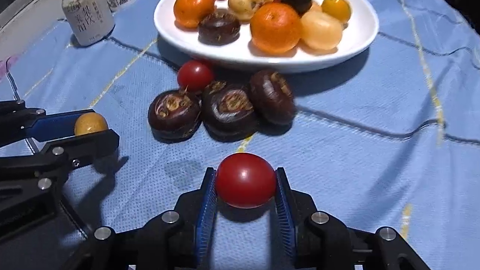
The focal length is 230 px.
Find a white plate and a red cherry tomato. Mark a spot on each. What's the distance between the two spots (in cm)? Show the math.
White plate: pixel (249, 60), depth ≈ 16.0 cm
Red cherry tomato: pixel (245, 179), depth ≈ 10.7 cm
Offset in the image plane ≈ 7.0 cm
Depth offset = 16.0 − 10.7 = 5.3 cm
Total distance = √(offset in the image plane² + depth offset²) = √(7.0² + 5.3²) = 8.8 cm
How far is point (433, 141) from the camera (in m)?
0.132
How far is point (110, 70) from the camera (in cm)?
22.2
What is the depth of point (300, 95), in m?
0.188
